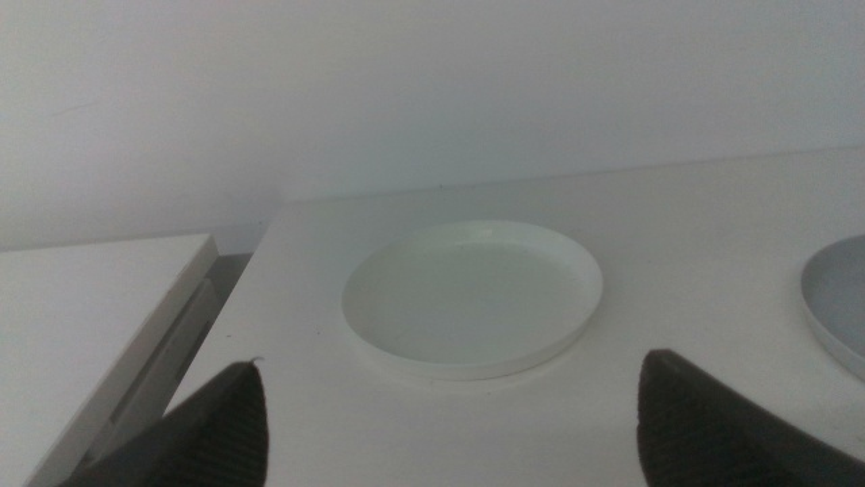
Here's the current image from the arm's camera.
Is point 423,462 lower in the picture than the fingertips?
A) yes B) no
A
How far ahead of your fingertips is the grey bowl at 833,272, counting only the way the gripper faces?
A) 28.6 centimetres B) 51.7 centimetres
A
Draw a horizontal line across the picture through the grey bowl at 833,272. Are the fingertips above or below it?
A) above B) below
B
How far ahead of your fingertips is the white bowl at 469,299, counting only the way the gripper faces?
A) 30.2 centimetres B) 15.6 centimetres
A
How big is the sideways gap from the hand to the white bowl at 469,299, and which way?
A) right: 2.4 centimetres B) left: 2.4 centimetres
A
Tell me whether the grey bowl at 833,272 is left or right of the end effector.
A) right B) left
A
